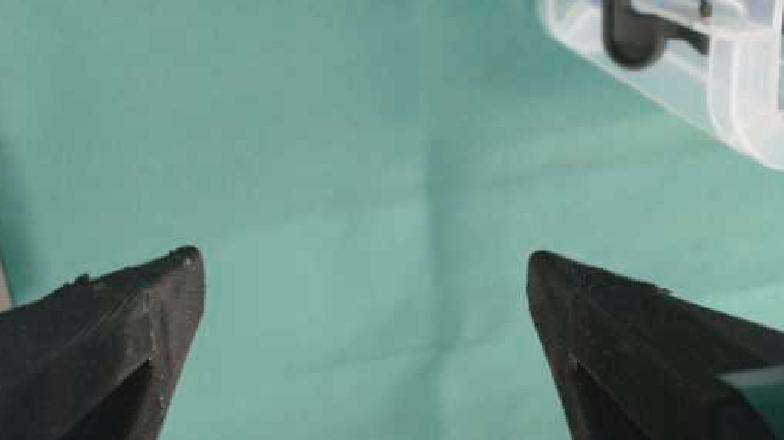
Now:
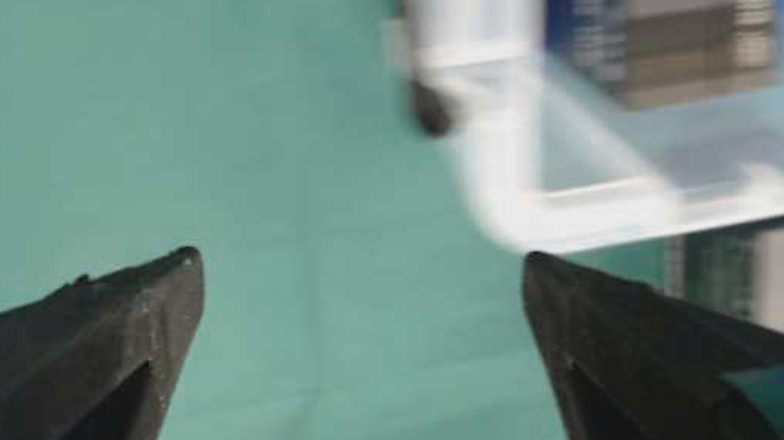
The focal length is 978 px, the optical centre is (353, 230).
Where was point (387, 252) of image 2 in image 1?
[519, 206]
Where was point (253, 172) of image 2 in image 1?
[400, 120]
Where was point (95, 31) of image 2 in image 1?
out of view
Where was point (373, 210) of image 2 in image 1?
[510, 163]
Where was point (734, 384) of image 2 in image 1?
on the gripper
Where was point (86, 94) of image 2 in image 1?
[246, 34]
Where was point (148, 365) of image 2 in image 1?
on the gripper
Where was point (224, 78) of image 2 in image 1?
[381, 23]
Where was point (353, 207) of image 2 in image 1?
[491, 159]
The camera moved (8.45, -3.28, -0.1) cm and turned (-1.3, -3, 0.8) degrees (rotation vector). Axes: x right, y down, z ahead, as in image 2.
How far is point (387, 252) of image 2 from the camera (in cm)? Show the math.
In image 1: (519, 206)
Lens distortion: small
Corrected for the turn = (519, 206) rotated by (1.3, 3, -0.8) degrees = (572, 181)
Disparity in x = 572 - 387 = 185 px
Pixels from centre = 572 - 353 = 219 px
Depth = (focal length * move right - pixels from centre * move ahead) / disparity = (978 * 8.45 - 219 * (-0.1)) / 185 = (8264.1 - (-21.9)) / 185 = 8286 / 185 = 44.8 cm
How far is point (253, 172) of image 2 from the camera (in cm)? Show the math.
In image 1: (400, 120)
Lens distortion: small
Corrected for the turn = (400, 120) rotated by (1.3, 3, -0.8) degrees = (450, 96)
Disparity in x = 450 - 253 = 197 px
Pixels from centre = 450 - 353 = 97 px
Depth = (focal length * move right - pixels from centre * move ahead) / disparity = (978 * 8.45 - 97 * (-0.1)) / 197 = (8264.1 - (-9.7)) / 197 = 8273.8 / 197 = 42.0 cm
